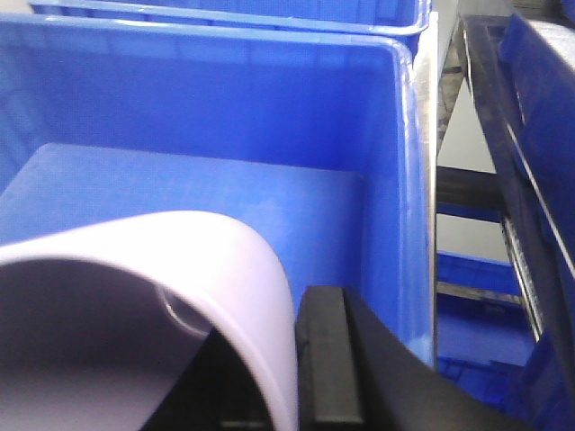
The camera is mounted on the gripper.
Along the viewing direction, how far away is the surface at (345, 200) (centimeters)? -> Around 48.4 centimeters.
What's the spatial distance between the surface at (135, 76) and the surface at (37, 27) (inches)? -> Around 3.9 inches.
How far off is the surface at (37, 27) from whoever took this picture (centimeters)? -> Around 42.6 centimeters.
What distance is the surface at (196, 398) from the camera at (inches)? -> Around 3.2 inches.
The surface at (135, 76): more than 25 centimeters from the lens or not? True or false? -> True.
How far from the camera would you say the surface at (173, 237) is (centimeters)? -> Around 10.0 centimeters.
